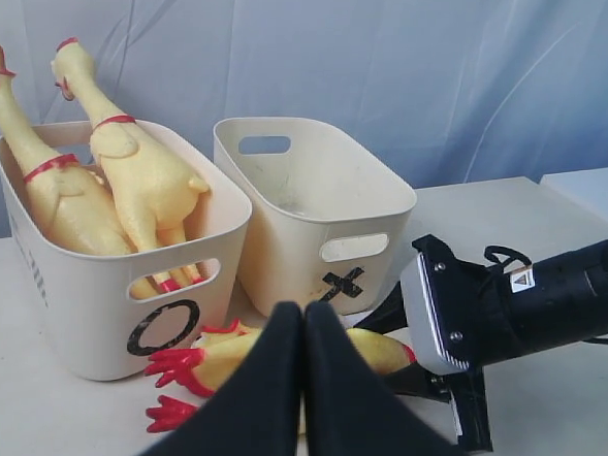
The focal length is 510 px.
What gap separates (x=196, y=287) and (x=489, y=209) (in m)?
0.613

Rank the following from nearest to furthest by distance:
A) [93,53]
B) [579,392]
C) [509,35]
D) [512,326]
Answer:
1. [512,326]
2. [579,392]
3. [93,53]
4. [509,35]

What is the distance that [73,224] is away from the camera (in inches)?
18.31

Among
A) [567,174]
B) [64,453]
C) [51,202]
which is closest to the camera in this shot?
[64,453]

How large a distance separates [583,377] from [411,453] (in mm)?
601

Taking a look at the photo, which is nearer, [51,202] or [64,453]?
[64,453]

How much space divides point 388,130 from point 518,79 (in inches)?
12.07

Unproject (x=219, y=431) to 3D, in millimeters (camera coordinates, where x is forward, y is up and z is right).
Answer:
(68, -27, -11)

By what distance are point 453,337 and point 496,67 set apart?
807 mm

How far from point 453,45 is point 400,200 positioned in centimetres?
48.1

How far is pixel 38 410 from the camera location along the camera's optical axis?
16.34 inches

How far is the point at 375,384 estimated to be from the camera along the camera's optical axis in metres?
0.083

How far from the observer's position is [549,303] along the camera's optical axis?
32.1 centimetres

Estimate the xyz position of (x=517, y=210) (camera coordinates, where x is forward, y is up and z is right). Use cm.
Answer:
(89.9, 3.0, 37.4)

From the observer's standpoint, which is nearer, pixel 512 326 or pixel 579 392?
pixel 512 326

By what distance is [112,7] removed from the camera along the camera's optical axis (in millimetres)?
627

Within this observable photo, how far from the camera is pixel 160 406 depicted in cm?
43.7

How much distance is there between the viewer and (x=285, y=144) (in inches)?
28.21

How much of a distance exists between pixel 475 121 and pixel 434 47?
0.218m

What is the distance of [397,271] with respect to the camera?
26.51 inches

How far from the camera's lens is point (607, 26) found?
1038 mm

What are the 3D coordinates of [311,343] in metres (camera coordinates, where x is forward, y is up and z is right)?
(0.096, -0.021, 0.001)

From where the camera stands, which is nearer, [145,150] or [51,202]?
[51,202]
